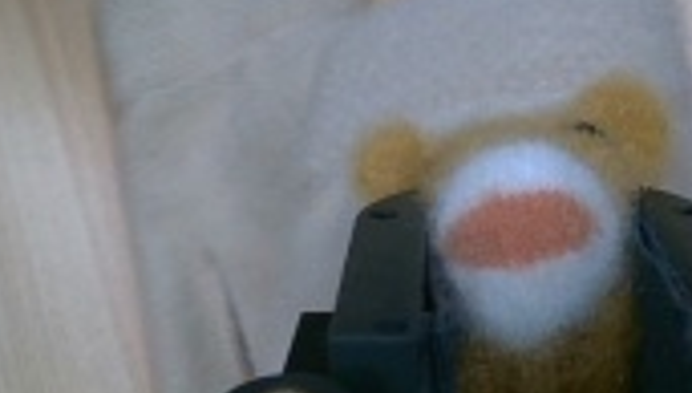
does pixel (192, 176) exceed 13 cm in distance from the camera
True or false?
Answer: true
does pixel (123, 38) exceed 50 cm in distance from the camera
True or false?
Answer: false
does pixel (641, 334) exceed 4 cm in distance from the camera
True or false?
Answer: true
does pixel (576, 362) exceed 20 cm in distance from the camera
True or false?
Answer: false
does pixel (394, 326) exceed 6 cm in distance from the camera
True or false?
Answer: true
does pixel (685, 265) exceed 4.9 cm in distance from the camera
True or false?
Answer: true
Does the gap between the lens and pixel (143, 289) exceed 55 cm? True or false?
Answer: false
